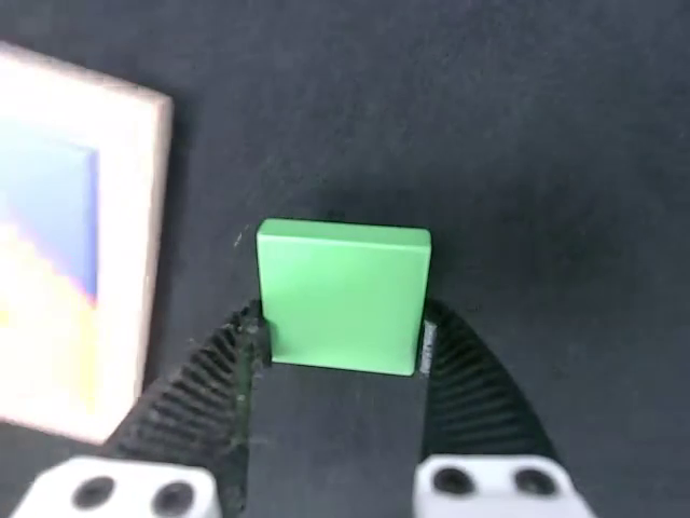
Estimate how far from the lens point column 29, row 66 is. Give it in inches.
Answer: about 4.0 inches
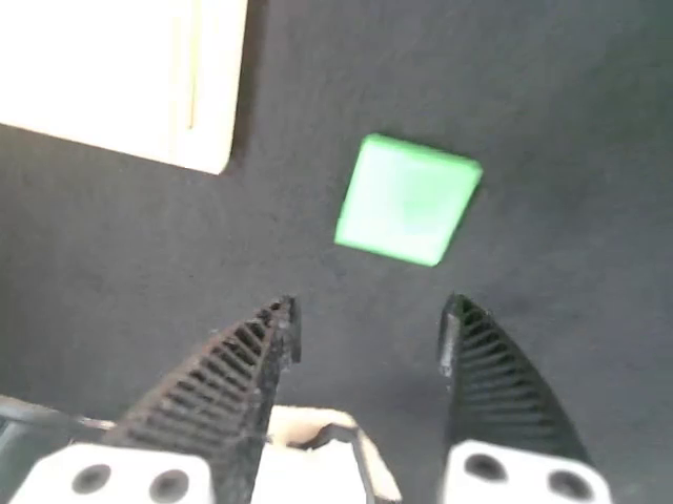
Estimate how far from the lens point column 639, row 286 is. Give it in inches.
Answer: about 6.8 inches
